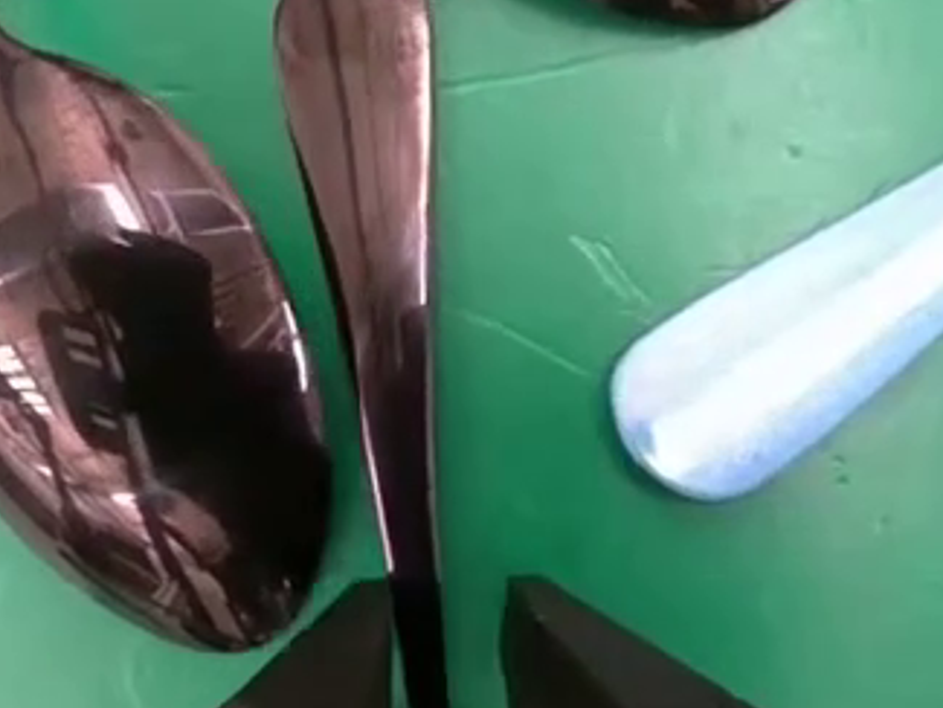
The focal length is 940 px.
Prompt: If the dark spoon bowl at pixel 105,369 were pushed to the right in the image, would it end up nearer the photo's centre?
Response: yes

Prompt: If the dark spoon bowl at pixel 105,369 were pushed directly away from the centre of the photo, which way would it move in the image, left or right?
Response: left

